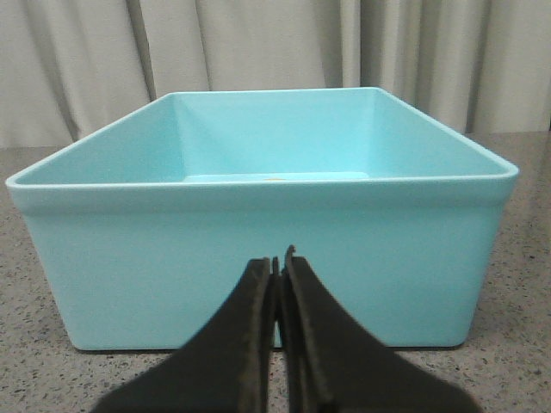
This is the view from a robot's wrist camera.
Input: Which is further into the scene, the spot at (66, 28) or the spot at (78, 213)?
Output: The spot at (66, 28)
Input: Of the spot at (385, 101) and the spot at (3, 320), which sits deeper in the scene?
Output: The spot at (385, 101)
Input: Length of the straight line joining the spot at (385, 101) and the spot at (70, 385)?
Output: Around 14.0 in
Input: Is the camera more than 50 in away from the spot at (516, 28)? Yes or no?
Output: No
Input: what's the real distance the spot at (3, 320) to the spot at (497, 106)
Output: Around 27.9 in
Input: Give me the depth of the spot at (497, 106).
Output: Around 27.1 in
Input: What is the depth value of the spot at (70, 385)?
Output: Around 8.4 in
